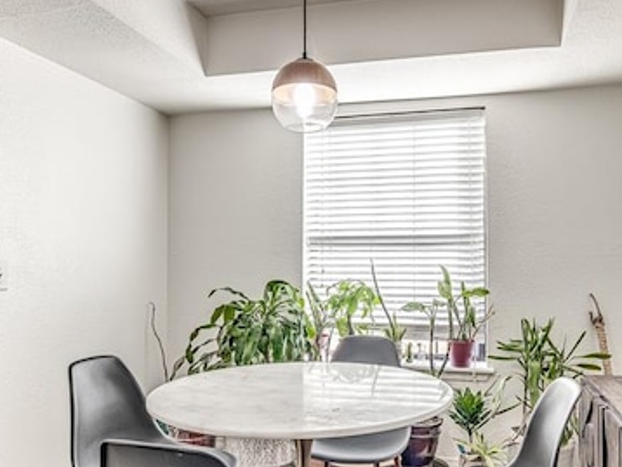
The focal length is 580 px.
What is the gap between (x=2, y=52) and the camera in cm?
285

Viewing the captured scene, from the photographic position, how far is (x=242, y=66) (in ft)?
10.6

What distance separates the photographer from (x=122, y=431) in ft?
7.32

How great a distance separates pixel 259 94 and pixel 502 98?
1.47 m

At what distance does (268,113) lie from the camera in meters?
3.95

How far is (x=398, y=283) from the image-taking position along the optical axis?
370 cm

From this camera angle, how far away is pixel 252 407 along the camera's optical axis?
5.76 feet

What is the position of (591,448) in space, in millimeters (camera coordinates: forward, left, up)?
(2396, -1219, -935)

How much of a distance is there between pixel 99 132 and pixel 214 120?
2.77 feet

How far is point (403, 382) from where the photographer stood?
6.94 feet

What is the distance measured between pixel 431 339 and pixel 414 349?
26 centimetres

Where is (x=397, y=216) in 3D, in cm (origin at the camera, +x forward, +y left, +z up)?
(373, -56, 11)

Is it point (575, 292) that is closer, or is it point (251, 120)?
point (575, 292)

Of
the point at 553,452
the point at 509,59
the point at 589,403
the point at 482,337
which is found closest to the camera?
the point at 553,452

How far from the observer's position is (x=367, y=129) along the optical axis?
150 inches

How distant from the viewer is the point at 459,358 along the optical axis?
11.0 feet

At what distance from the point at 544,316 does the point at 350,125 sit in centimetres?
172

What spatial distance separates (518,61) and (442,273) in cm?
132

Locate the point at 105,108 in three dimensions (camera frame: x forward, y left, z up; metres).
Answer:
(3.55, 1.19, 0.72)

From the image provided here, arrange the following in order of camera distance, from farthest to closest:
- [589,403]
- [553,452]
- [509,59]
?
[509,59] → [589,403] → [553,452]

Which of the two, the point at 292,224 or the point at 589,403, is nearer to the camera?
the point at 589,403

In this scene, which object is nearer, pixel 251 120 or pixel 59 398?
pixel 59 398

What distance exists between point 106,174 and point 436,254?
2040 mm
